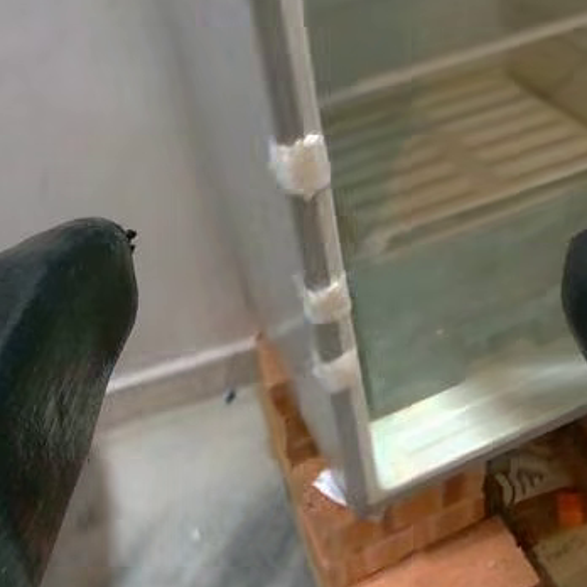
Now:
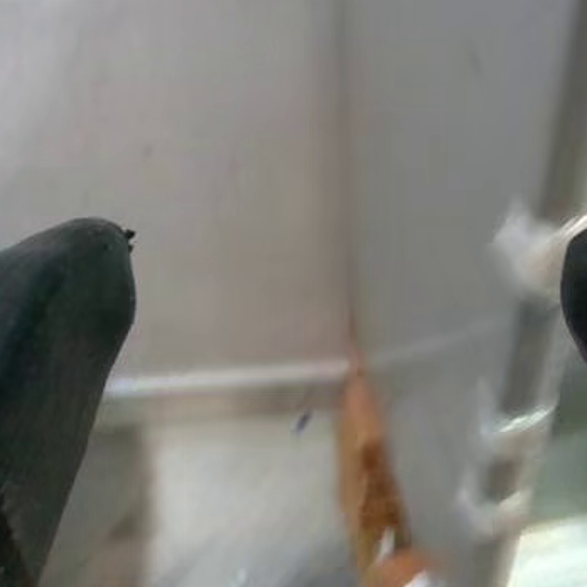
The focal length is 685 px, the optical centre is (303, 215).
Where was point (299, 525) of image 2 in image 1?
[239, 480]
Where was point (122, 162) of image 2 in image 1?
[21, 197]
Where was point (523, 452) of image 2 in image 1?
[335, 315]
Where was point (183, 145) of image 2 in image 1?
[70, 173]
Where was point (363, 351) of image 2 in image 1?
[257, 314]
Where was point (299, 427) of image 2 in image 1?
[227, 403]
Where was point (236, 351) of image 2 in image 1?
[158, 346]
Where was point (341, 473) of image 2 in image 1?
[269, 429]
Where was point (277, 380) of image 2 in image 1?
[199, 364]
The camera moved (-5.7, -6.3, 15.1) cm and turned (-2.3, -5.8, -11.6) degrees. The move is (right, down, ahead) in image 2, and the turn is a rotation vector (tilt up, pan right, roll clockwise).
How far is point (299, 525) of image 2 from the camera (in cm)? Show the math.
Same point in image 1: (239, 480)
Lens distortion: small
Corrected for the turn = (239, 480) rotated by (2.3, 5.8, 11.6) degrees = (260, 436)
Parallax in y = 436 - 525 = -89 px
Pixels from centre = 436 - 215 = 221 px
Depth = (focal length * move down - pixels from centre * move ahead) / parallax = (685 * (-6.3) - 221 * 15.1) / (-89) = (-4315.5 - 3337.1) / (-89) = -7652.6 / (-89) = 86.0 cm
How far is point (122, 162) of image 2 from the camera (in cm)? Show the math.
Same point in image 1: (21, 197)
Lens distortion: small
Corrected for the turn = (21, 197) rotated by (2.3, 5.8, 11.6) degrees = (110, 123)
Parallax in y = 123 - 162 = -39 px
Pixels from centre = 123 - 215 = -92 px
Depth = (focal length * move down - pixels from centre * move ahead) / parallax = (685 * (-6.3) - (-92) * 15.1) / (-39) = (-4315.5 - (-1389.2)) / (-39) = -2926.3 / (-39) = 75.0 cm
